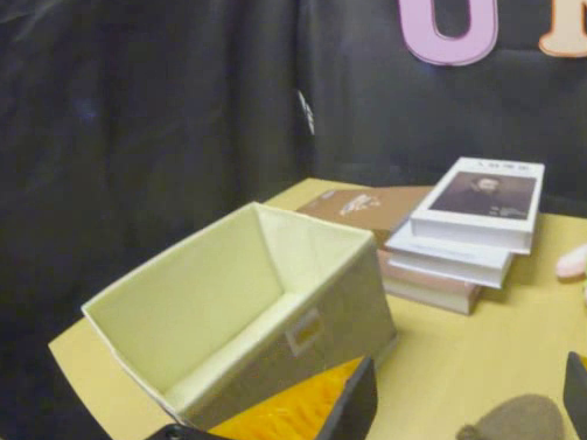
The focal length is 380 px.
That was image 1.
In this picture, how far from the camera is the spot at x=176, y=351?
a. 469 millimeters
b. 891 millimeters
a.
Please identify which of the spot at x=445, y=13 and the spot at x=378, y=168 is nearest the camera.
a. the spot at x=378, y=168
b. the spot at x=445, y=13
b.
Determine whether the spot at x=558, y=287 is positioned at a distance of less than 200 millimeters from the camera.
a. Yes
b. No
b.
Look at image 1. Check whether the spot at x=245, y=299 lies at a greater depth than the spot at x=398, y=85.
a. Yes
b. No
b.
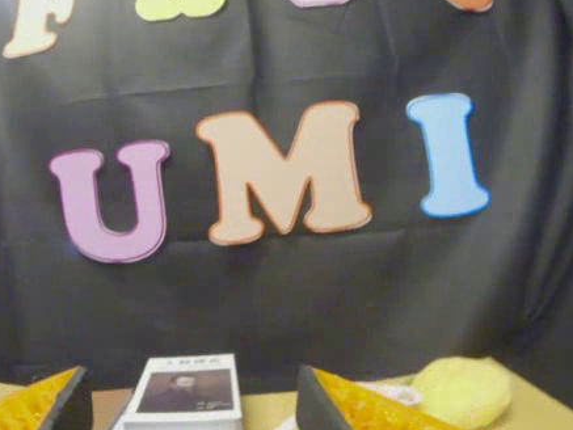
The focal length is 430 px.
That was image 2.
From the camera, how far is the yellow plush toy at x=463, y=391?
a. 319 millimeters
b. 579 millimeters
b.
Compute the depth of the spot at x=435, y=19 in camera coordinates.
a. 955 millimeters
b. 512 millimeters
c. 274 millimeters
a.
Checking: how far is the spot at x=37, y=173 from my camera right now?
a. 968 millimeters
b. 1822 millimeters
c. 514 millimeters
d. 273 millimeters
a.
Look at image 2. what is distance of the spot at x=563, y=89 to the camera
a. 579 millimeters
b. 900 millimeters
b.
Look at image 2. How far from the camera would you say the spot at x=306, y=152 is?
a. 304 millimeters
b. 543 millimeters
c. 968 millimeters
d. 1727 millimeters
c.
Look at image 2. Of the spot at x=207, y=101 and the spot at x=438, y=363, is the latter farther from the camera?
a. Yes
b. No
b.
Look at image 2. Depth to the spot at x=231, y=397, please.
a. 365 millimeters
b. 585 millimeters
b.
